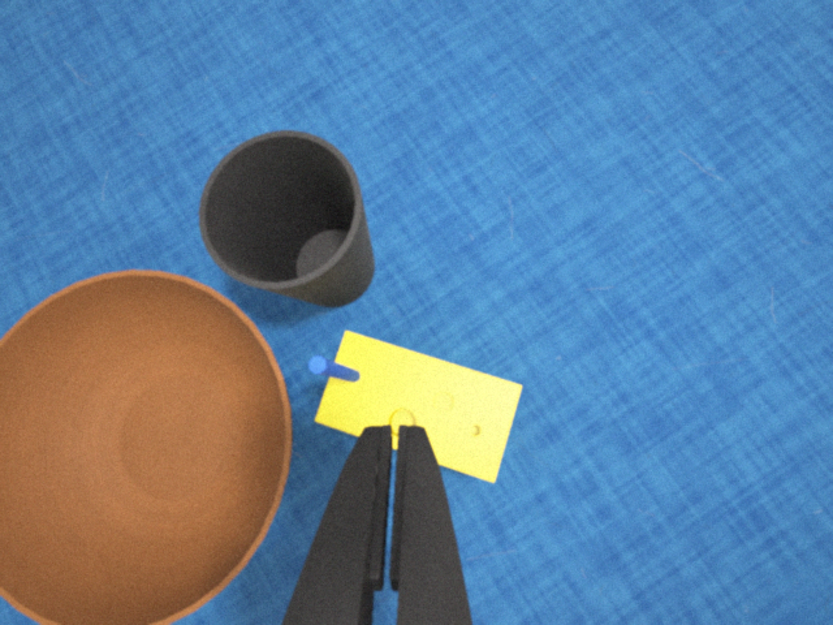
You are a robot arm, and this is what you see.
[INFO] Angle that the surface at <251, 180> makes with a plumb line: 7°
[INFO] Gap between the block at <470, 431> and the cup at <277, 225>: 22 mm
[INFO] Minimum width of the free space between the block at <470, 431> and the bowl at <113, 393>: 12 mm
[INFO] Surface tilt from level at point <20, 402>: 63°
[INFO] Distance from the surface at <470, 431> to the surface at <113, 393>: 227 mm
